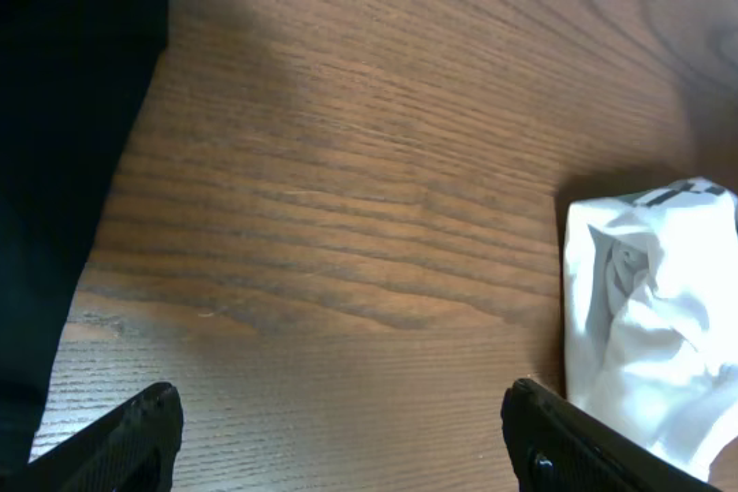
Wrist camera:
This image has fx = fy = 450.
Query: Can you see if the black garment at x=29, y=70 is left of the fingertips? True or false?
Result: true
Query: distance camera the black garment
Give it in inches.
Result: approximately 6.6 inches
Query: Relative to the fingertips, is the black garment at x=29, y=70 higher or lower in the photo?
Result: higher
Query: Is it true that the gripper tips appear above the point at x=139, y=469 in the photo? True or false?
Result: true
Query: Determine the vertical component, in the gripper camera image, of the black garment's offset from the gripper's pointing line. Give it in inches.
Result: up 2.3 inches
